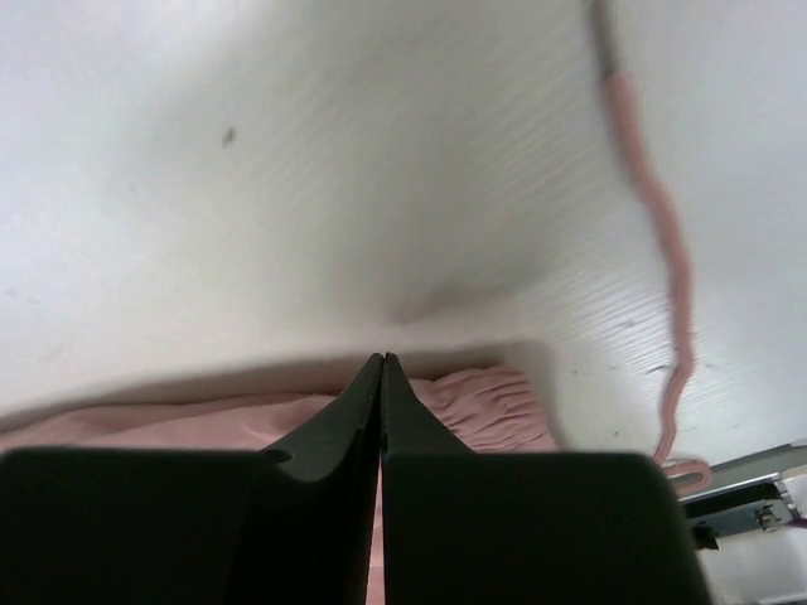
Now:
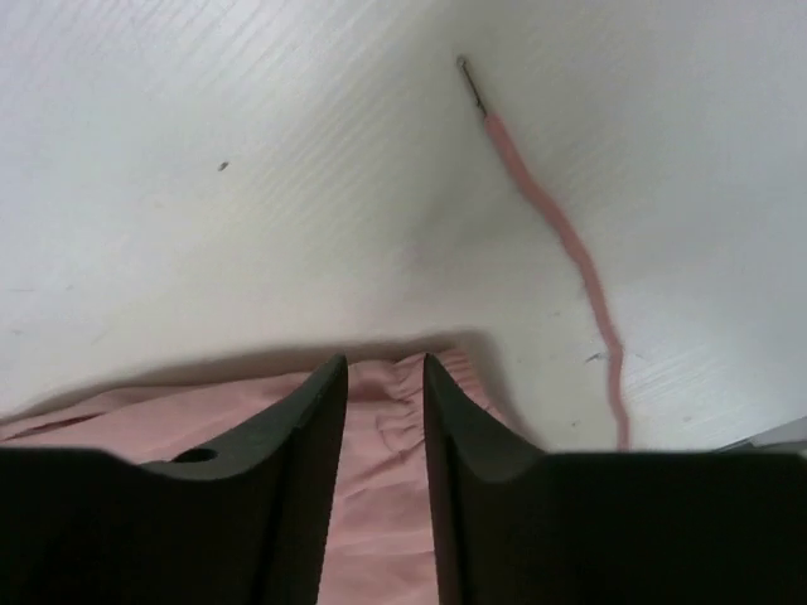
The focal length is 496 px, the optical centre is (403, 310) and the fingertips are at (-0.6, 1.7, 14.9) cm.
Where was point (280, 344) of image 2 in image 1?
[286, 359]
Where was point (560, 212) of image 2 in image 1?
[672, 204]
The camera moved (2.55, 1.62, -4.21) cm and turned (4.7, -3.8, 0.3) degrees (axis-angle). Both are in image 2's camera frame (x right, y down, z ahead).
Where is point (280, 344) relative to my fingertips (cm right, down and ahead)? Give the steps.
In image 1: (286, 359)
Lens distortion: small
With the camera's turn undone = (286, 359) rotated by (-4.7, 3.8, -0.3) degrees = (319, 400)
Disparity in y = 400 - 344 = 56 px
Pixels from centre = 400 - 310 = 90 px
Depth = (focal length · move down - pixels from centre · move ahead) / disparity = (496 · 1.62 - 90 · (-4.21)) / 56 = (803.52 - (-378.9)) / 56 = 1182.42 / 56 = 21.1 cm
Right of the camera = (x - centre x) · depth / focal length = (280 - 403) · 21.1 / 496 = -5.2 cm
Down from the camera = (y - centre y) · depth / focal length = (344 - 310) · 21.1 / 496 = 1.4 cm
Offset = (right, down, depth) - fingertips = (-5.2, 1.4, 21.1) - (-0.6, 1.7, 14.9) = (-4.6, -0.3, 6.2) cm
Would the fingertips close on that exact spot? no
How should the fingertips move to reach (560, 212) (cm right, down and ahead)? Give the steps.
In image 1: (672, 204)
Lens distortion: small
With the camera's turn undone = (672, 204) rotated by (-4.7, 3.8, -0.3) degrees = (711, 241)
Disparity in x = 711 - 560 = 151 px
Pixels from centre = 711 - 403 = 308 px
Depth = (focal length · move right - pixels from centre · move ahead) / disparity = (496 · 2.55 - 308 · (-4.21)) / 151 = (1264.8 - (-1296.68)) / 151 = 2561.48 / 151 = 17.0 cm
Right of the camera = (x - centre x) · depth / focal length = (560 - 403) · 17.0 / 496 = 5.4 cm
Down from the camera = (y - centre y) · depth / focal length = (212 - 310) · 17.0 / 496 = -3.4 cm
Offset = (right, down, depth) - fingertips = (5.4, -3.4, 17.0) - (-0.6, 1.7, 14.9) = (6.0, -5.1, 2.1) cm
Would the fingertips close on that exact spot? no
